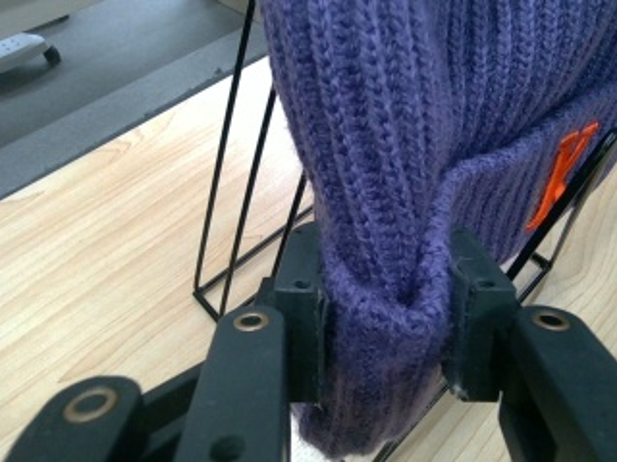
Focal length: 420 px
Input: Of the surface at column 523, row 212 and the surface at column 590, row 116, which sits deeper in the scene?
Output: surface at column 523, row 212
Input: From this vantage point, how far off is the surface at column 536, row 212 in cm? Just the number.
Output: 12.9
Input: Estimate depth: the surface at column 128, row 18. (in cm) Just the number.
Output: 172.6
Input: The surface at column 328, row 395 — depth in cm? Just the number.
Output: 8.7
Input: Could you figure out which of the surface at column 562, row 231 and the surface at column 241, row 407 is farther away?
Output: surface at column 562, row 231
